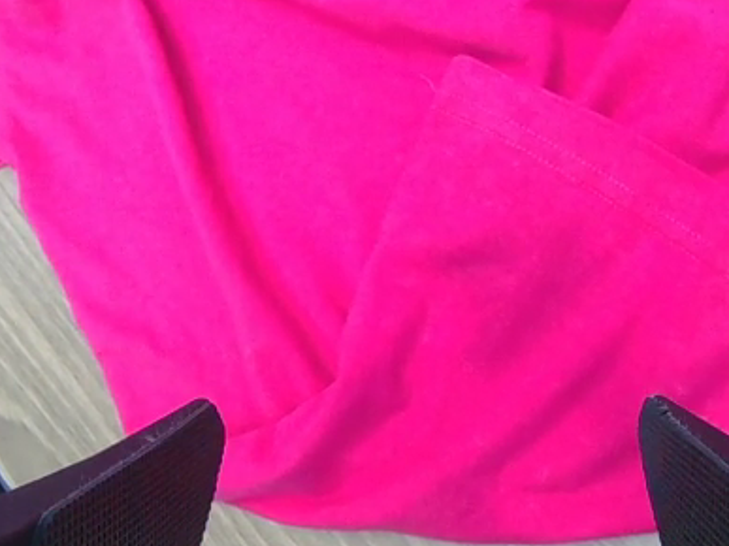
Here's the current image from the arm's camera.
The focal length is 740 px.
**Which is closest to the camera between the spot at column 217, row 192 and the spot at column 151, row 435? Answer in a sentence.**
The nearer one is the spot at column 151, row 435.

**Could you check which is nearer to the camera, the spot at column 488, row 185 or the spot at column 38, row 149? Answer in a sentence.**
Pretty sure it's the spot at column 488, row 185.

**Guess how far the spot at column 130, row 454 is from the lens. Tell me briefly.**
About 4.6 inches from the camera.

